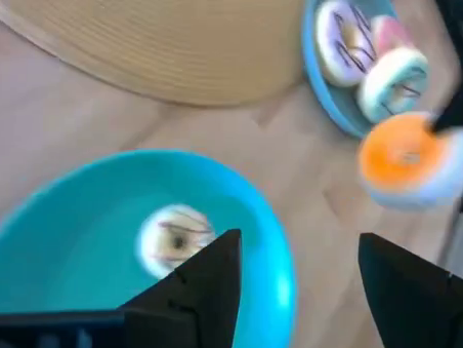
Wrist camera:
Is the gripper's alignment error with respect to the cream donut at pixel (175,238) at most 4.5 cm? no
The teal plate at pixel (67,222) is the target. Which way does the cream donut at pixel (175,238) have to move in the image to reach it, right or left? left
